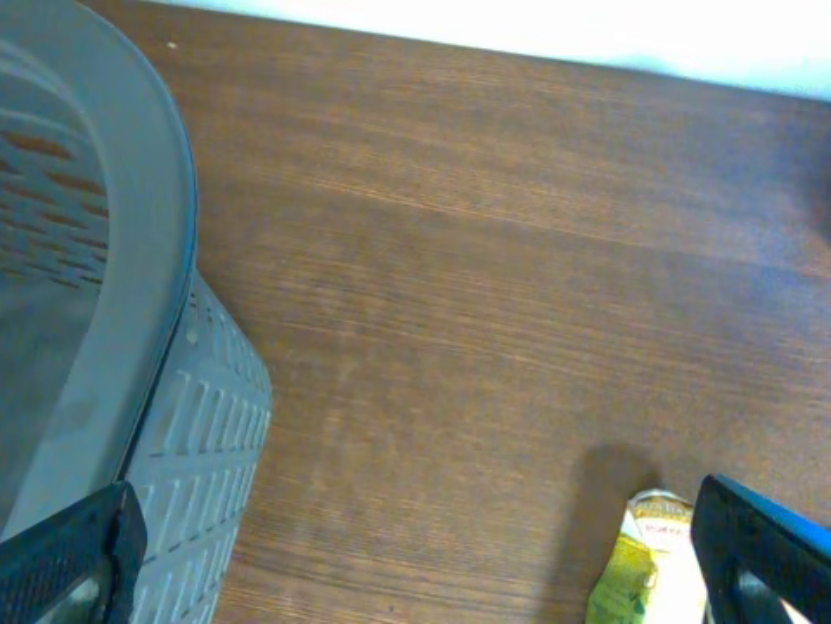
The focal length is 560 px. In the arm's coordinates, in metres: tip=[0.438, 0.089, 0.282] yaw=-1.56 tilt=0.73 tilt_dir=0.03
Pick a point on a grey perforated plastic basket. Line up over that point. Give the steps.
Grey perforated plastic basket: at (52, 215)
Where the gripper would land: (427, 482)
Offset right in the picture ≈ -0.185 m
Offset up in the picture ≈ 0.126 m
Picture right, in the arm's axes = (cos(yaw), sin(yaw)) = (cos(-1.56), sin(-1.56)) = (0.011, -1.000)
Picture up, in the arm's axes = (-sin(yaw), cos(yaw)) = (1.000, 0.011)
Move = offset right * picture right + offset up * picture up = -0.185 * (0.011, -1.000) + 0.126 * (1.000, 0.011) = (0.124, 0.186) m
New position = tip + move = (0.438, 0.089) + (0.124, 0.186) = (0.562, 0.275) m
Length of the move = sqrt(0.124^2 + 0.186^2) = 0.224 m
Lined up to begin with (within 0.02 m)? 0.224 >= 0.02, so no
